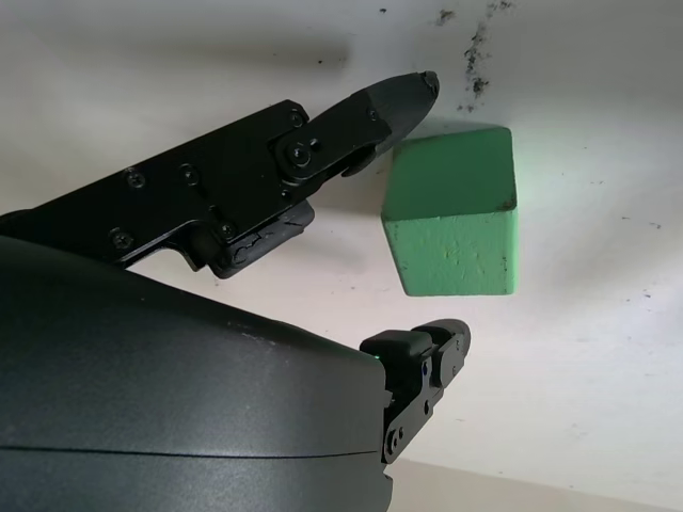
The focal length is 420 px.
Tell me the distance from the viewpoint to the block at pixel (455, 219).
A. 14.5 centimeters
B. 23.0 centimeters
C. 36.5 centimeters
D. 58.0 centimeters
A
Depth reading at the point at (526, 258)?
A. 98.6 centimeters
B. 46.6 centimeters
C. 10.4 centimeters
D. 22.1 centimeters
D
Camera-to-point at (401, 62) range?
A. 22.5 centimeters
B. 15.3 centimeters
B
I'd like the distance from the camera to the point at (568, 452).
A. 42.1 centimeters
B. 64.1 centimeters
A
